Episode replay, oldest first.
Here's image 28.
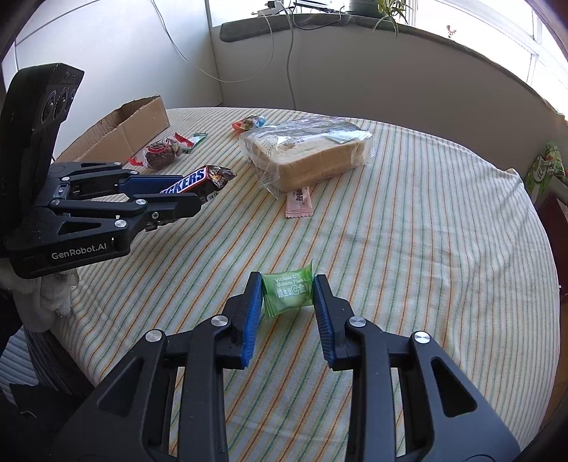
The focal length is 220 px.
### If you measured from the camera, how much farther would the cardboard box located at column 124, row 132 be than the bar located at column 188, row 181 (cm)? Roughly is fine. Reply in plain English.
Approximately 9 centimetres.

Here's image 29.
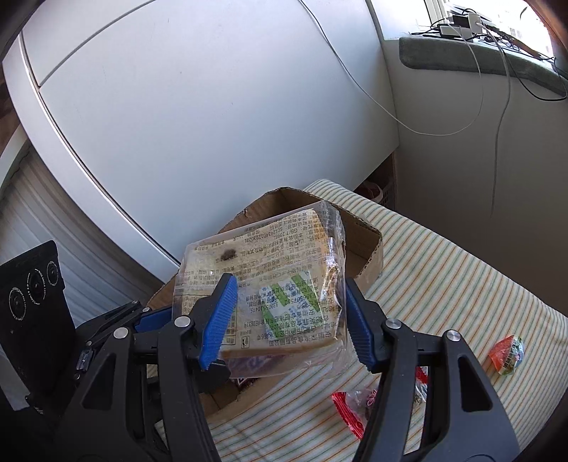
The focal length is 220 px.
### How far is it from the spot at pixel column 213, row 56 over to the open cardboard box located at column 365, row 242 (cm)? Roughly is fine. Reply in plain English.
Approximately 30 centimetres.

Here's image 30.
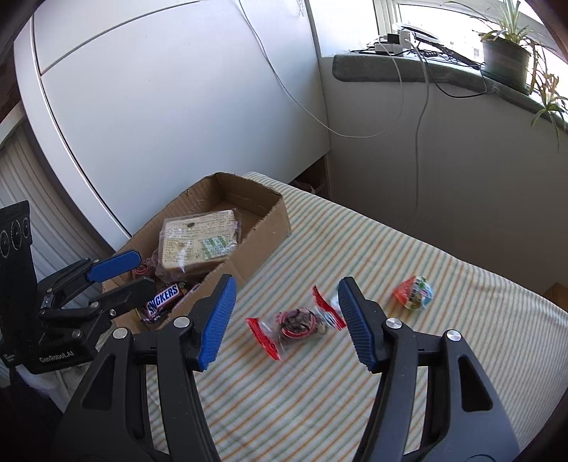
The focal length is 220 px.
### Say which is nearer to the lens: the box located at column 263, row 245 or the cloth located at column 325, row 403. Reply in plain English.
The cloth.

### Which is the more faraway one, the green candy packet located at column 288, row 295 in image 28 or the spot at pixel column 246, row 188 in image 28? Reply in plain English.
Farther: the spot at pixel column 246, row 188 in image 28

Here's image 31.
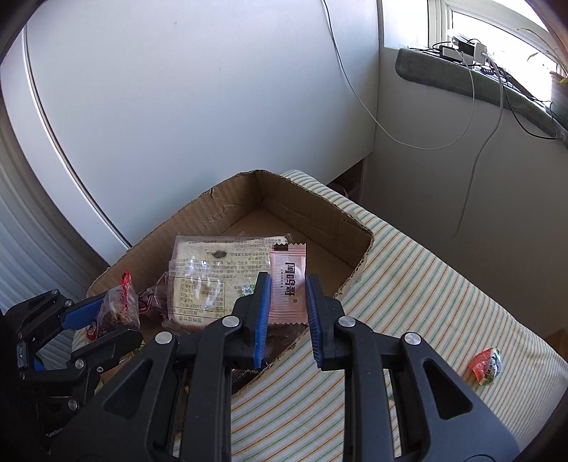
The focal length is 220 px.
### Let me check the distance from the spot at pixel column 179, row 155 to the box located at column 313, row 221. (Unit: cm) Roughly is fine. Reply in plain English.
It's about 18 centimetres.

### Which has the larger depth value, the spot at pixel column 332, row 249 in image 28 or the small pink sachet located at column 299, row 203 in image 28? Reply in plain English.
The small pink sachet located at column 299, row 203 in image 28 lies farther out.

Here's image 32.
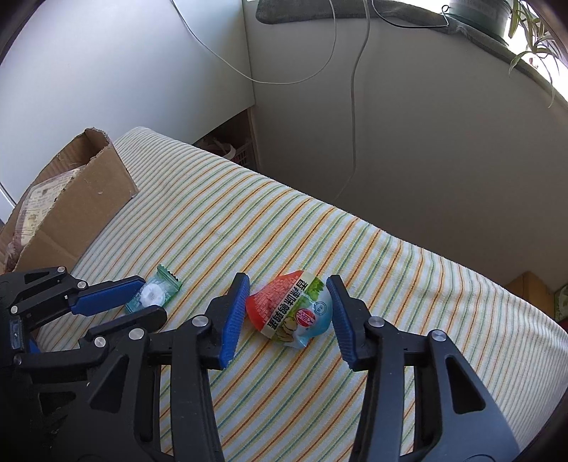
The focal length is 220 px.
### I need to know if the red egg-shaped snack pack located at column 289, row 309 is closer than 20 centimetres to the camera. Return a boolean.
true

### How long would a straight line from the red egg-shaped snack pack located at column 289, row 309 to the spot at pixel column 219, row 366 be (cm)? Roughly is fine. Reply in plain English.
That's roughly 5 centimetres.

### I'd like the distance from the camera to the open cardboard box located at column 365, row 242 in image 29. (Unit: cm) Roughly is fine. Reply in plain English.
21 centimetres or so.

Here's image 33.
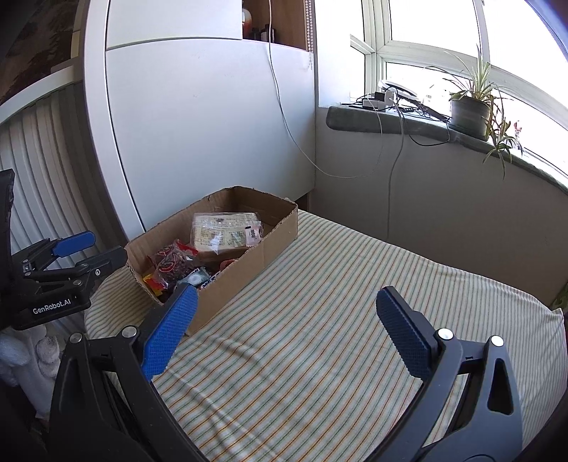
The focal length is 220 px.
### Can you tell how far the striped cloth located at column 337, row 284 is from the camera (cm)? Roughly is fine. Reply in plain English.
It's roughly 30 centimetres from the lens.

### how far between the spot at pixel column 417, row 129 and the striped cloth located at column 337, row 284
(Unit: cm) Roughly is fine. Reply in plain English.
That's roughly 51 centimetres.

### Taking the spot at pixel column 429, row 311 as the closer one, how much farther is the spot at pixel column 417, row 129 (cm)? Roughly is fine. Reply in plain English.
26 centimetres behind.

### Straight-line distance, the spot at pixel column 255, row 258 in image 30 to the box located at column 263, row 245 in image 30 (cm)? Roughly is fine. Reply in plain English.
Looks like 2 centimetres.

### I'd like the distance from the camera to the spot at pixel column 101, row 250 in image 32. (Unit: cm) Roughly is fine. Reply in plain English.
Close to 15 centimetres.

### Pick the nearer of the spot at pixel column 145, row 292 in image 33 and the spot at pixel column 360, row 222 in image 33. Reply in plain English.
That would be the spot at pixel column 145, row 292 in image 33.

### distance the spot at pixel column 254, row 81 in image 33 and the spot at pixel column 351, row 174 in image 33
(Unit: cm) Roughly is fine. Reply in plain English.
Estimated: 44 centimetres.

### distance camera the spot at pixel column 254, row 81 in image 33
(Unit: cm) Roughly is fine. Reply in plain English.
45 centimetres from the camera.

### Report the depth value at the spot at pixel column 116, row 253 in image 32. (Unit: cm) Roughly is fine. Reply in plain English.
Depth: 15 centimetres.

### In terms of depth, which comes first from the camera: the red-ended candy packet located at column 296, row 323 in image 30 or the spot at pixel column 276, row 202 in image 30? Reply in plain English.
Pretty sure it's the red-ended candy packet located at column 296, row 323 in image 30.

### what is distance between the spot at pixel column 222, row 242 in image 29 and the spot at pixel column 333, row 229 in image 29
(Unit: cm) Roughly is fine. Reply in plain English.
Somewhere around 7 centimetres.

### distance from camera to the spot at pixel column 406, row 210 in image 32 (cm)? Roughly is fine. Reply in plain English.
The depth is 49 centimetres.

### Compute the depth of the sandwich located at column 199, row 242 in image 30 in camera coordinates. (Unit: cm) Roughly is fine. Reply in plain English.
That's 26 centimetres.

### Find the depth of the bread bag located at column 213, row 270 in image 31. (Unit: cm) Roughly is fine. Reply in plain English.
The bread bag located at column 213, row 270 in image 31 sits about 17 centimetres away.

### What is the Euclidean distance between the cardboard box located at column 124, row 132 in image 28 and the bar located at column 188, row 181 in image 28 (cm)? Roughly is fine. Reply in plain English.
Roughly 22 centimetres.

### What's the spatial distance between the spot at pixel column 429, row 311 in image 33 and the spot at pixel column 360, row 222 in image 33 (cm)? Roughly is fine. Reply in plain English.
I get 55 centimetres.

